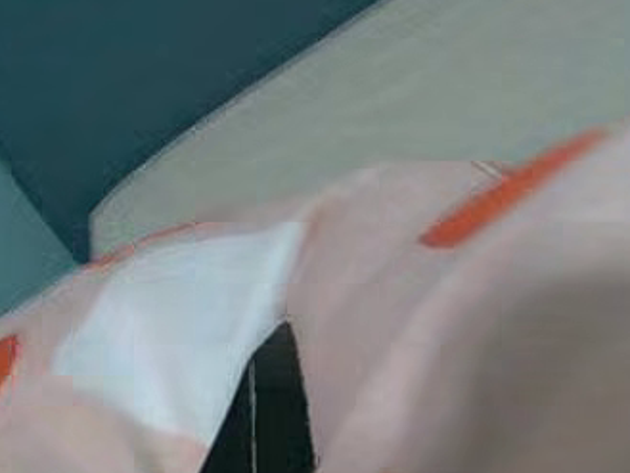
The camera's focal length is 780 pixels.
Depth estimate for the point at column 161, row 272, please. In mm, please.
129 millimetres.
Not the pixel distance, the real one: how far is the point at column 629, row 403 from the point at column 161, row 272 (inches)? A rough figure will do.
3 inches.
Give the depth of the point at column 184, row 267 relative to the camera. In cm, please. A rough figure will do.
13 centimetres.
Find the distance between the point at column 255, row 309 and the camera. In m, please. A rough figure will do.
0.12 metres.
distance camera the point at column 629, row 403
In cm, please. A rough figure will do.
7 centimetres.
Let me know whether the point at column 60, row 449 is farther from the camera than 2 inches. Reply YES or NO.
YES.
